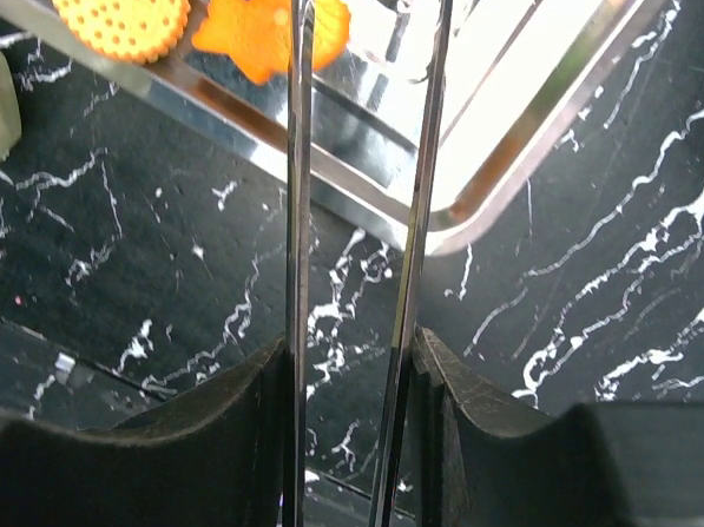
Should the camera swing right or left to carry the round orange biscuit away from the centre of the view?
[A] right
[B] left
[A] right
Which way, left or right, should the view swing so the shot moves off the round orange biscuit and onto the orange fish-shaped cake?
[A] left
[B] right
[B] right
